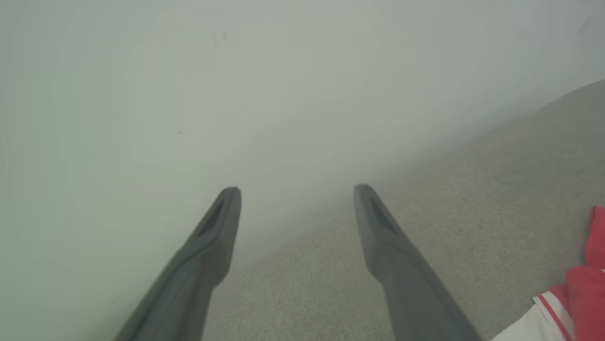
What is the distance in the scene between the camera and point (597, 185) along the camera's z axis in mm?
312

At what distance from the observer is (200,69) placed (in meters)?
0.386

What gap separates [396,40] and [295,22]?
0.173m

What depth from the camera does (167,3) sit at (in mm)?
341

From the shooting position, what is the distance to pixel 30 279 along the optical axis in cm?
44.5

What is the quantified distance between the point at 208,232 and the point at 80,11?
376mm

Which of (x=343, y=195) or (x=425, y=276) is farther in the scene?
(x=343, y=195)

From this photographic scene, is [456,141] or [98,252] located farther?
[456,141]

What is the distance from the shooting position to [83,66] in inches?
13.49

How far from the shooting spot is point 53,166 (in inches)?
15.01

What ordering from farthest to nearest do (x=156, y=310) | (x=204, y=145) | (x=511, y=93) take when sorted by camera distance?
(x=511, y=93) → (x=204, y=145) → (x=156, y=310)

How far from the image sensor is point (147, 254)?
0.494 m

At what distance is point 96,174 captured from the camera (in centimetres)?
40.5

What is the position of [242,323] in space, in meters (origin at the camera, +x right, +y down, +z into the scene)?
(-0.068, 0.174, 0.325)

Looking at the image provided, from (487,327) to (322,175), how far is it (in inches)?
13.56

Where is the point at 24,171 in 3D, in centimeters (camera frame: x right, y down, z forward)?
(-36.7, 0.2, 37.2)

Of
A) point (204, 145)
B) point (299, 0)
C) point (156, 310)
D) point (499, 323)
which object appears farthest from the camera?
point (204, 145)

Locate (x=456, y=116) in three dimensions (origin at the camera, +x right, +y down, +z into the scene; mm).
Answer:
(318, -111, 577)

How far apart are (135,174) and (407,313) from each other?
0.450 meters

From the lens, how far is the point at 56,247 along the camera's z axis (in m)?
0.434

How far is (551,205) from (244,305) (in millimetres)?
379

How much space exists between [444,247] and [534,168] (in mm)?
181

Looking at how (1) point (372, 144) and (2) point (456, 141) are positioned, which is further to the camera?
(2) point (456, 141)
